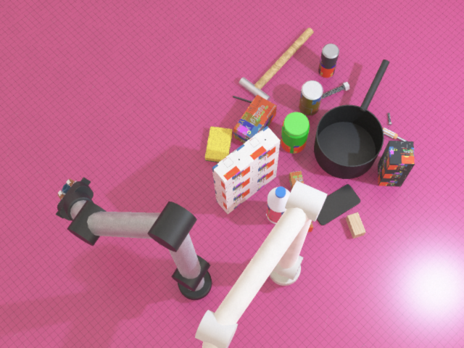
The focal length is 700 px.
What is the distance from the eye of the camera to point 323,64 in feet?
7.20

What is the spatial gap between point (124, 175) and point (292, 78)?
624mm

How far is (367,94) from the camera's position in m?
2.11

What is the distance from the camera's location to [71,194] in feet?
5.68

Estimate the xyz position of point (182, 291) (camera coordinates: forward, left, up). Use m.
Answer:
(2.000, 0.142, -0.337)

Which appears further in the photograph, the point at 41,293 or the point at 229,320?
the point at 41,293

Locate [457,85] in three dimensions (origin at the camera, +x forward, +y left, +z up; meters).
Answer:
(2.248, -0.723, 0.283)

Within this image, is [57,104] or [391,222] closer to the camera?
[391,222]

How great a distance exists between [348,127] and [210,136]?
17.11 inches

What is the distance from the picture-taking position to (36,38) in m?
2.34

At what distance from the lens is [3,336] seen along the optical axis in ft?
6.56

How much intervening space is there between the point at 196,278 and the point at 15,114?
0.86m

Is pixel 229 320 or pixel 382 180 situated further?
pixel 382 180

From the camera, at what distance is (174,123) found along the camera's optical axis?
222.2cm

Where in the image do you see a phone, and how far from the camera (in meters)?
(338, 204), 2.109 meters

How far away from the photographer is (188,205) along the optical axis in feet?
6.97

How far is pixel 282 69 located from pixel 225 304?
0.94 metres

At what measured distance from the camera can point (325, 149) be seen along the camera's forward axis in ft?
7.14

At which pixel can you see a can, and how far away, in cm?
[310,98], 210.9 cm
